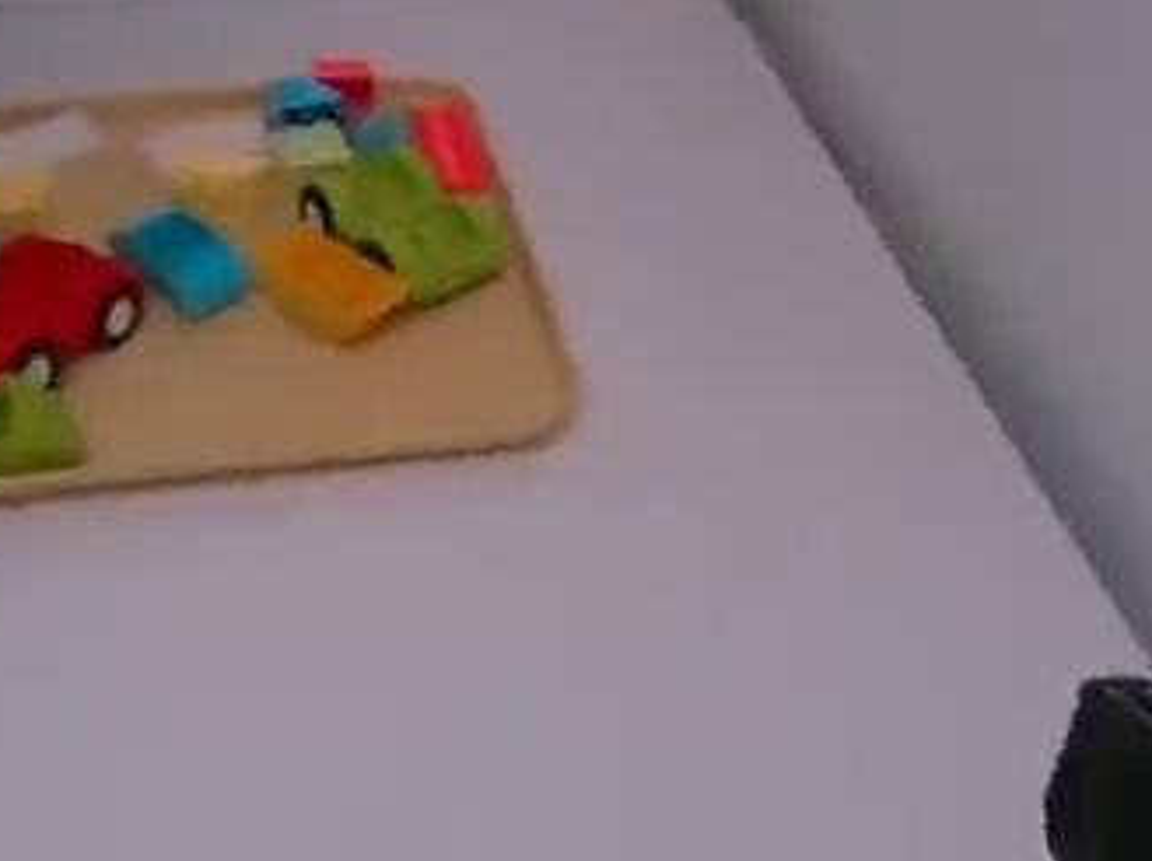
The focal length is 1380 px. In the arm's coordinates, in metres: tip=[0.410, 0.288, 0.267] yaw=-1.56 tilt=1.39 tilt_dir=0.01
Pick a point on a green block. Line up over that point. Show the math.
Green block: at (19, 428)
Where the gripper would land: below the image
Gap right in the image ≈ -0.140 m
Gap up in the image ≈ 0.315 m
Image right, in the arm's axes = (cos(yaw), sin(yaw)) = (cos(-1.56), sin(-1.56)) = (0.011, -1.000)
Image up, in the arm's axes = (-sin(yaw), cos(yaw)) = (1.000, 0.011)
Move = gap right * image right + gap up * image up = -0.140 * (0.011, -1.000) + 0.315 * (1.000, 0.011) = (0.313, 0.143) m
Goal = tip + move = (0.410, 0.288) + (0.313, 0.143) = (0.723, 0.431) m
Distance to move = sqrt(0.313^2 + 0.143^2) = 0.344 m
Lined up before moving (within 0.02 m)? 0.344 >= 0.02, so no
